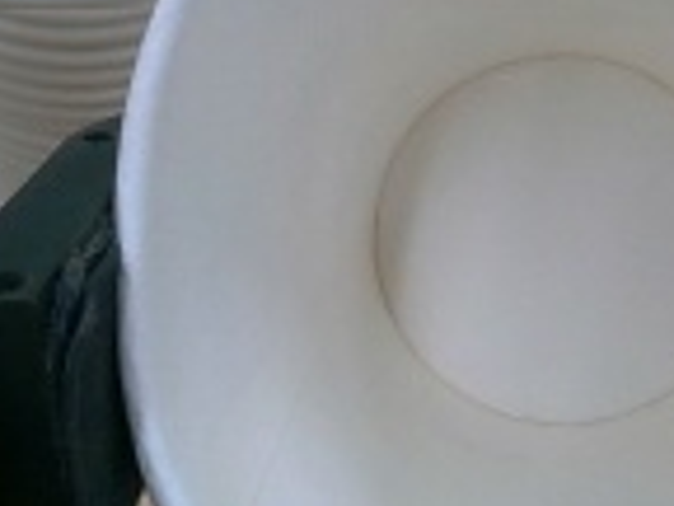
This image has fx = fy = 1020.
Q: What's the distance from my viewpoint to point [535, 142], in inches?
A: 4.8 in
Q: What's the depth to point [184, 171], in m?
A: 0.085 m
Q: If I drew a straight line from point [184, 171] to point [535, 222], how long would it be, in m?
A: 0.053 m
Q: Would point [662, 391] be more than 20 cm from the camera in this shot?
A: no
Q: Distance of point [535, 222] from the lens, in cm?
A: 12.3 cm
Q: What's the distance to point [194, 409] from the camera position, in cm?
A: 8.5 cm
